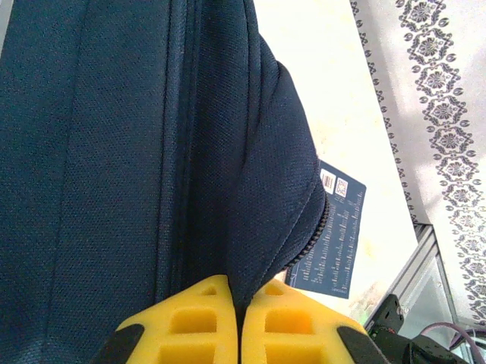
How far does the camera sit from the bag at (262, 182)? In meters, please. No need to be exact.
0.09 meters.
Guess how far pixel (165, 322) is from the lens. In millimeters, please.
65 millimeters.
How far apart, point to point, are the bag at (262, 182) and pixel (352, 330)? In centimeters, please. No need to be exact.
4 centimeters.
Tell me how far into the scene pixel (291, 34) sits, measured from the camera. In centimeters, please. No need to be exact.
42 centimeters.
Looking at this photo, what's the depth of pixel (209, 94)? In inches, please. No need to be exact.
4 inches.
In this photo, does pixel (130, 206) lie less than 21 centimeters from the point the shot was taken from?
Yes.
